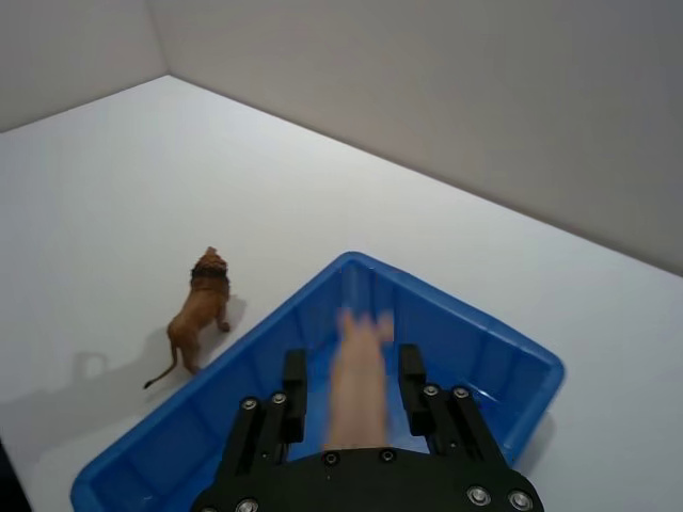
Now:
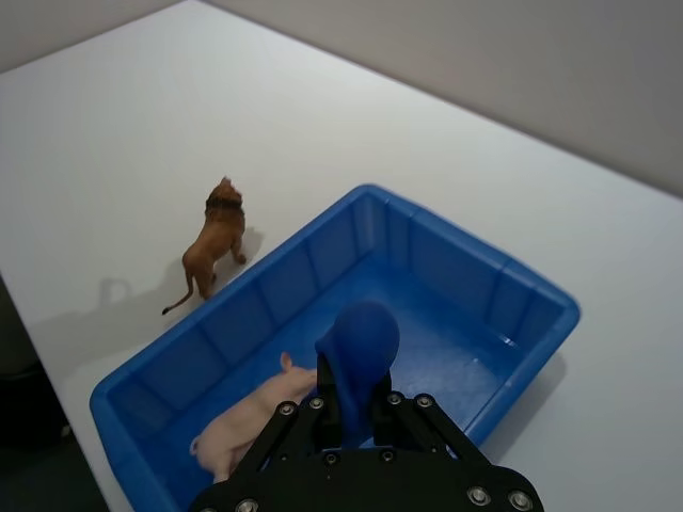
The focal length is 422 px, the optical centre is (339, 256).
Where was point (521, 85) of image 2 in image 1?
[485, 158]
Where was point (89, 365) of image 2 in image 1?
[61, 448]
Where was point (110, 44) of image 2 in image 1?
[89, 117]
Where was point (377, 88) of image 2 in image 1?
[351, 159]
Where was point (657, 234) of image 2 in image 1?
[621, 291]
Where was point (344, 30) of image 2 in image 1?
[318, 107]
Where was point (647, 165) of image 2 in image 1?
[603, 229]
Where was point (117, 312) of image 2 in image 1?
[94, 387]
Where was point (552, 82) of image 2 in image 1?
[512, 155]
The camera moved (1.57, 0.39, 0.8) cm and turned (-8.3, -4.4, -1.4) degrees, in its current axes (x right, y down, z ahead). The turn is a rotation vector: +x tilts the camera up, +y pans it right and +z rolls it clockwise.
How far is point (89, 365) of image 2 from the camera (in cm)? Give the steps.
Match in image 1: (61, 448)
Lens distortion: small
Without the rotation = (61, 448) rotated by (8.3, 4.4, 1.4) degrees = (114, 366)
Shift in x = 114 - 89 = 25 px
Pixels from centre = 114 - 339 = -225 px
Depth = (focal length * move right - pixels from centre * move ahead) / shift = (422 * 1.57 - (-225) * 0.8) / 25 = (662.54 - (-180)) / 25 = 842.54 / 25 = 33.7 cm
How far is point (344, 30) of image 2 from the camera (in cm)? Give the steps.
Match in image 1: (318, 107)
Lens distortion: small
Without the rotation = (318, 107) rotated by (8.3, 4.4, 1.4) degrees = (355, 34)
Shift in x = 355 - 344 = 11 px
Pixels from centre = 355 - 339 = 16 px
Depth = (focal length * move right - pixels from centre * move ahead) / shift = (422 * 1.57 - 16 * 0.8) / 11 = (662.54 - 12.8) / 11 = 649.74 / 11 = 59.1 cm
